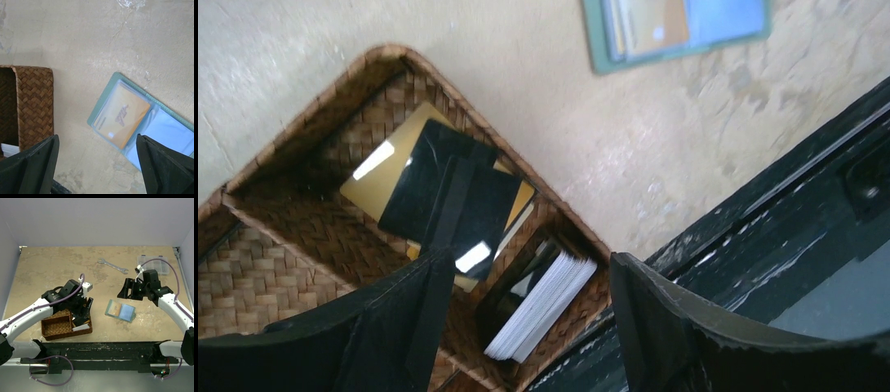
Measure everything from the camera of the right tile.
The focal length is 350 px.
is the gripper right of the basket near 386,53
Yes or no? yes
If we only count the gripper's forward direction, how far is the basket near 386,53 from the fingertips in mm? 75
